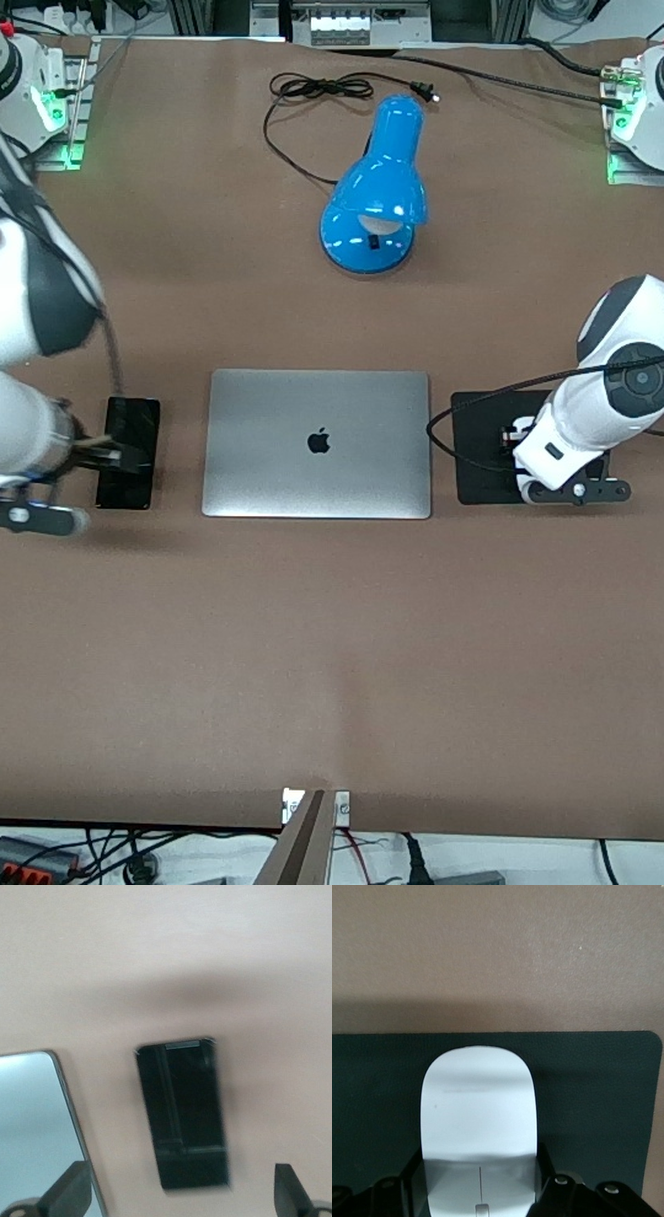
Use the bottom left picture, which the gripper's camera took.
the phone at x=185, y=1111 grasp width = 6.9 centimeters
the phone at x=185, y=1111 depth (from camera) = 29.8 centimeters
